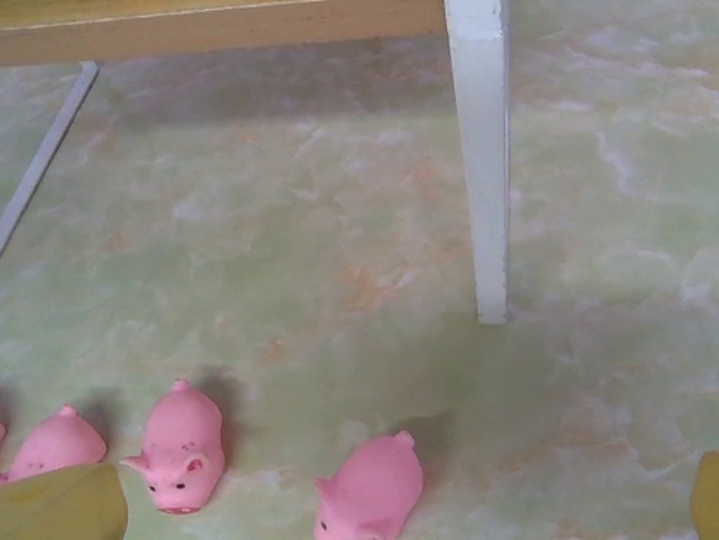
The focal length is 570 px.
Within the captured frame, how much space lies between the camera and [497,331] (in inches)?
9.82

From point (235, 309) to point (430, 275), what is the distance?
0.314 ft

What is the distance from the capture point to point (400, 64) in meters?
0.35

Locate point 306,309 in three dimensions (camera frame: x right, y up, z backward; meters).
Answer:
(-0.025, -0.019, -0.276)

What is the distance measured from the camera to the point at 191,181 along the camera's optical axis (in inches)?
13.24

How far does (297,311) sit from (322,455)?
7.0 centimetres

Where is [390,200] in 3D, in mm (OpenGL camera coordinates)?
(16, 36, -299)

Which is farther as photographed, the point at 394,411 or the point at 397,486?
the point at 394,411

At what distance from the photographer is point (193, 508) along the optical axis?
0.751ft

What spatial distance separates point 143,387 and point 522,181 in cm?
20.9

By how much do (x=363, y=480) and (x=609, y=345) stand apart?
116mm

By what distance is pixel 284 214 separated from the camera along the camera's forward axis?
1.015 feet

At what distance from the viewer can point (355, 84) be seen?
1.156 ft

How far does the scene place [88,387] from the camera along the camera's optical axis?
278mm

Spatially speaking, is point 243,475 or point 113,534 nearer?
point 113,534

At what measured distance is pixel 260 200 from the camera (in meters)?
0.32

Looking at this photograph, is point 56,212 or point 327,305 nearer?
point 327,305

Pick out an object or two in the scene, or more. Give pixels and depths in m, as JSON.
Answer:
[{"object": "white shelf leg", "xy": [477, 114], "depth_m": 0.143}]
